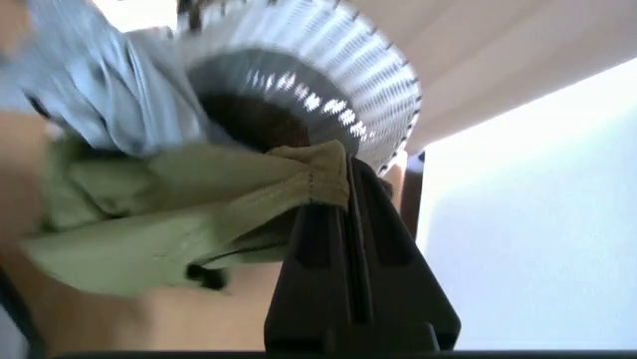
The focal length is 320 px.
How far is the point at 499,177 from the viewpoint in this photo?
822 mm

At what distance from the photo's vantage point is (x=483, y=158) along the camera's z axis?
34.46 inches

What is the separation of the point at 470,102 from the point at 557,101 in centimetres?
19.5

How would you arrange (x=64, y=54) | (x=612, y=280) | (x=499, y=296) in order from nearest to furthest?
(x=64, y=54) → (x=612, y=280) → (x=499, y=296)

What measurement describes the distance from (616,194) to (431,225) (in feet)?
1.477

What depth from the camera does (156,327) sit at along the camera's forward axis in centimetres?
68.9

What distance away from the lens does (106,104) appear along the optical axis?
31.1cm

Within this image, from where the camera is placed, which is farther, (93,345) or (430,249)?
(430,249)

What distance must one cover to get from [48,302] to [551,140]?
1.100 m

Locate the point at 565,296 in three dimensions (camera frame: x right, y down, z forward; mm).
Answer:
(503, 228, 643)

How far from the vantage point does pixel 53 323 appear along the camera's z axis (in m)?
0.609

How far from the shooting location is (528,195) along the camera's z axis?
75.2 cm

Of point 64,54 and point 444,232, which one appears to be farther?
point 444,232

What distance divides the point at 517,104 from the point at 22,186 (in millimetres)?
1107

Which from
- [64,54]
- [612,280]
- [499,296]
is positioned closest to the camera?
[64,54]

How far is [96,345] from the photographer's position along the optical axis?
2.073 feet

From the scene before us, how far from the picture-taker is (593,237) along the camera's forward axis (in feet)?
2.056

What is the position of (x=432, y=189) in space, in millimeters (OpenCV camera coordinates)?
(364, 23, 1008)

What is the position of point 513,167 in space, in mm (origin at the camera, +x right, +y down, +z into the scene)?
(489, -39, 795)

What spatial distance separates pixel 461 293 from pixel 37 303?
94.3 cm

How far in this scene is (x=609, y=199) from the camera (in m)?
0.618

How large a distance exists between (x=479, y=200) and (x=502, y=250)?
0.465 feet
